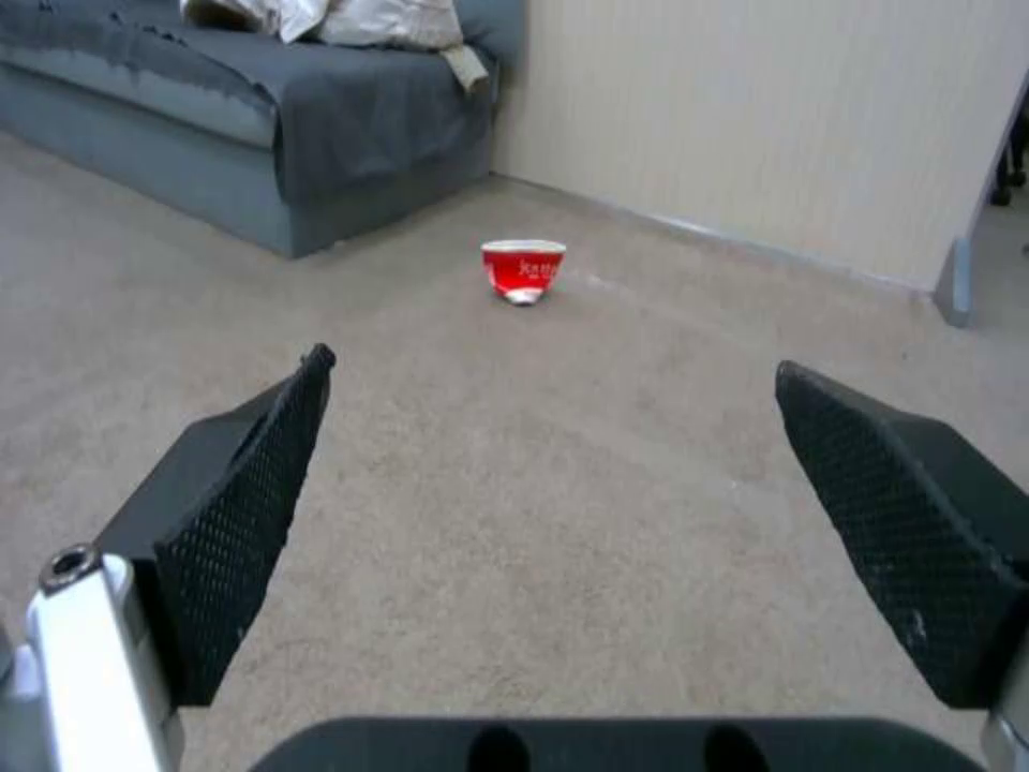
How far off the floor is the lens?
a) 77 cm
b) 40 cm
b

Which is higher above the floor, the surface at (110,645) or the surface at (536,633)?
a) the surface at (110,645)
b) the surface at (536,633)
a

